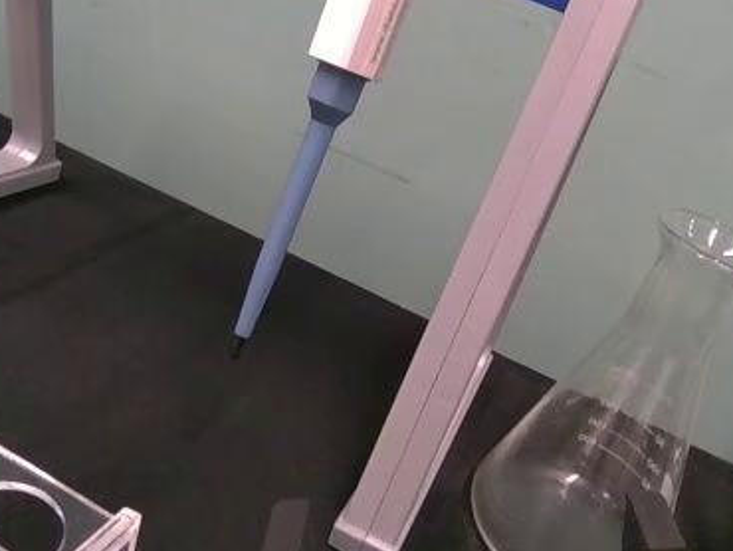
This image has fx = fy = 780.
Work out how far the spot at (163, 472) is from the camera's viewpoint. I need it in inches. No need to be exact. Digits only. 12
In this picture, how far from the camera is the spot at (420, 528)? I need it in inches. No need to be exact. Digits only. 12
How far is the spot at (218, 433) from me, looking through this camera? I need it in inches. No need to be exact. Digits only. 13
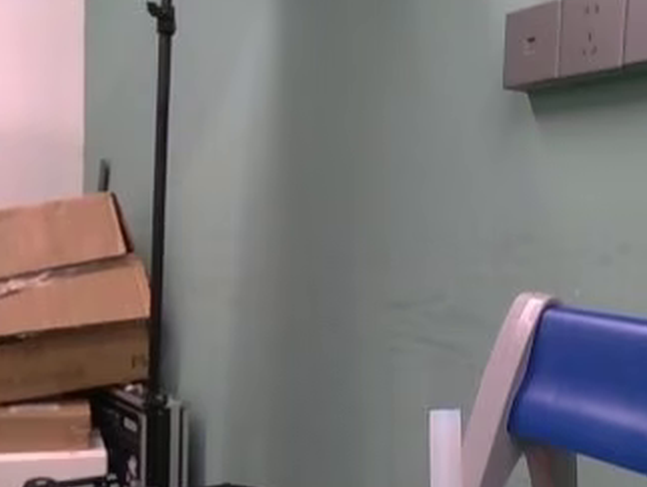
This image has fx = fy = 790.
Work out how far the spot at (367, 17) is from the camera's viewpoint. I need it in inches. No need to be exact. Digits only. 49
In this picture, how far from the camera is the spot at (213, 271)? I need it in inches. No need to be exact. Digits only. 68
How far is the spot at (405, 189) from me, looking through this camera? I need it in inches. No need to be exact. Digits only. 45
